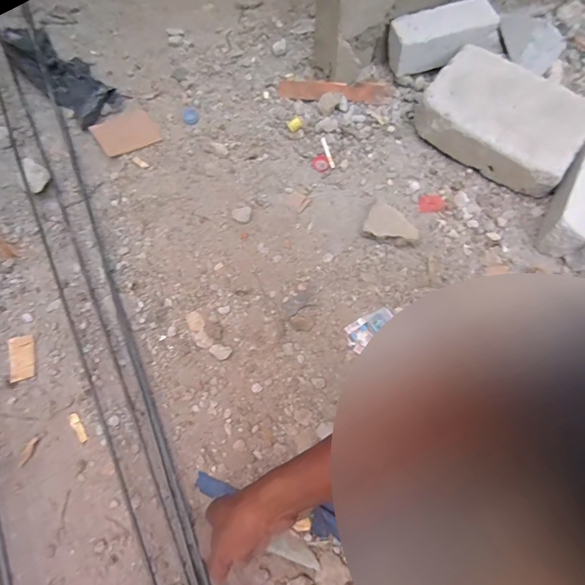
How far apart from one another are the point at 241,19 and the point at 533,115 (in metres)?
0.667

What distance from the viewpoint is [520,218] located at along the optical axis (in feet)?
2.222

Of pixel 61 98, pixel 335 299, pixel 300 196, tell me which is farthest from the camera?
pixel 61 98

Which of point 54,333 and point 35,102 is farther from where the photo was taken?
point 35,102

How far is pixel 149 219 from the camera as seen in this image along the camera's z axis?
695 mm

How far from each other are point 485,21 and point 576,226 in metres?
0.442

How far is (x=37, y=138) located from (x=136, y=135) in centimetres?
17.4

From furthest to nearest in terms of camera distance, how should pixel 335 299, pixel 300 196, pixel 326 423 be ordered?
pixel 300 196 → pixel 335 299 → pixel 326 423

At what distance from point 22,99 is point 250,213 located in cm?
50.6

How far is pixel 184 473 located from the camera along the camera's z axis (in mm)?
539

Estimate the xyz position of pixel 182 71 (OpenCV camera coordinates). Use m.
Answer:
(-0.231, -0.467, 0.831)

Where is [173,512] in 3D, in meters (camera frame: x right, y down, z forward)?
(-0.151, 0.281, 0.503)

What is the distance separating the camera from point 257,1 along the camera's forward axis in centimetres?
92.8

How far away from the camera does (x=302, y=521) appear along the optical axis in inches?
20.26

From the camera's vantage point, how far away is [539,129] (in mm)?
647

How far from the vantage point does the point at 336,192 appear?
0.709 m

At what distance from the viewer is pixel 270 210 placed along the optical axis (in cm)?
69.7

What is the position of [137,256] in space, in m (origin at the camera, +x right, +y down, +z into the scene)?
(-0.261, -0.060, 0.668)

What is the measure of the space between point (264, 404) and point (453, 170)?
543 mm

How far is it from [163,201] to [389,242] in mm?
412

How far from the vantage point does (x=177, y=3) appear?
925mm

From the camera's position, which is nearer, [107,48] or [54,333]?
[54,333]

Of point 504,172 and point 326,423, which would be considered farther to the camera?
point 504,172
